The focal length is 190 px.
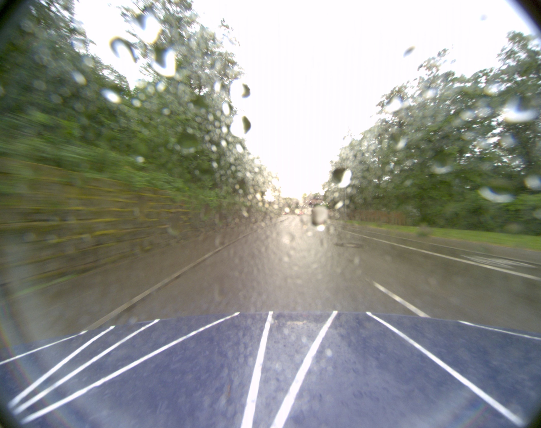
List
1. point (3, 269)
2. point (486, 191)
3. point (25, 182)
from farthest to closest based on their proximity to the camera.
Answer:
point (486, 191), point (25, 182), point (3, 269)

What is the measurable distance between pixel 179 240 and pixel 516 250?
47.2ft

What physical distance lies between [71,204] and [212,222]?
905 cm

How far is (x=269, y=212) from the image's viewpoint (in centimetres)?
3754

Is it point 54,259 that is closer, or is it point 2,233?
point 2,233

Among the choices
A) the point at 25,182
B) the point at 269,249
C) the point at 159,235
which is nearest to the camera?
the point at 25,182

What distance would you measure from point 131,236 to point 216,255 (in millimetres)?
2908

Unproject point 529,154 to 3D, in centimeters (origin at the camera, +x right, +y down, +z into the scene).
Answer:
(3005, -718, 2210)

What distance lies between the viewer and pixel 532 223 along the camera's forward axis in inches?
409

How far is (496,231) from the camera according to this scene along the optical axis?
470 inches

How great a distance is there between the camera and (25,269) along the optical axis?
12.5ft

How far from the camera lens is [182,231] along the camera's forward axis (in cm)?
987

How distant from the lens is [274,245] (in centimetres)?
1026

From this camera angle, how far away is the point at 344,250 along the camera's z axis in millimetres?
8795

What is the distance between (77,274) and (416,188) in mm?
21057

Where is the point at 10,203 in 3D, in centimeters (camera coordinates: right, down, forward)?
(-533, -27, 388)

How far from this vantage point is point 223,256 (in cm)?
749

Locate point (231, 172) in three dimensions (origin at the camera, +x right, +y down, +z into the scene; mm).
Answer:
(-5054, -5561, 24303)

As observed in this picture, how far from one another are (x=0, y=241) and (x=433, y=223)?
23111 millimetres

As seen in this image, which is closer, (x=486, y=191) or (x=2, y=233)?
(x=2, y=233)

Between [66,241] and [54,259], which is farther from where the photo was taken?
[66,241]

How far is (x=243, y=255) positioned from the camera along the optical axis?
761cm

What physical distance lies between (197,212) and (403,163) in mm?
18951
